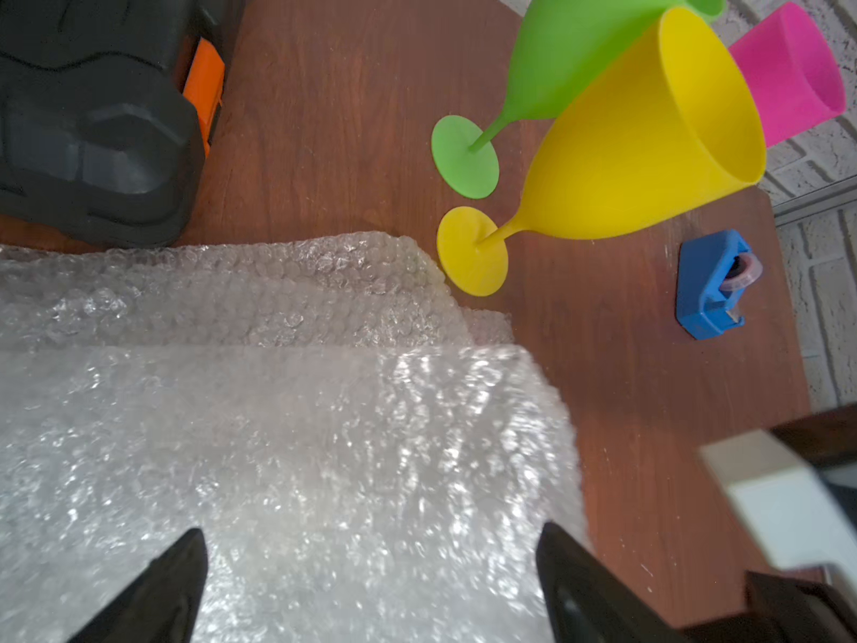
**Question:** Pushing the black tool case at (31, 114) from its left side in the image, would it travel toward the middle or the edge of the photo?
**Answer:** the middle

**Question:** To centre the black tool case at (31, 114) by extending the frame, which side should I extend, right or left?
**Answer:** left

